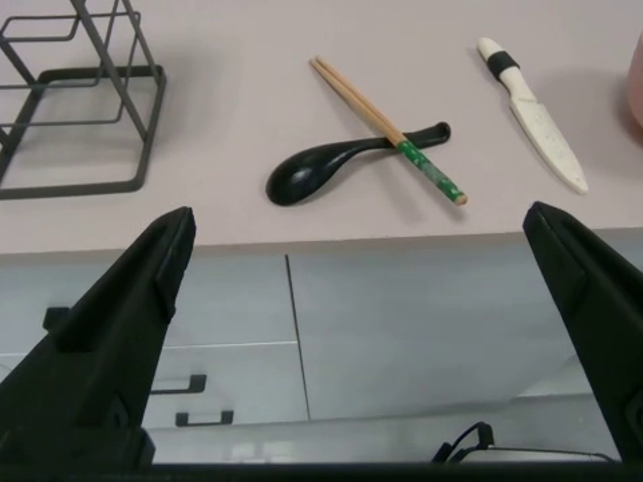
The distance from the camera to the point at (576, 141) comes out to 37.4 cm.
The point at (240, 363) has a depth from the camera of 56.2 cm.
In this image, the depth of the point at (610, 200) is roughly 33.4 cm.
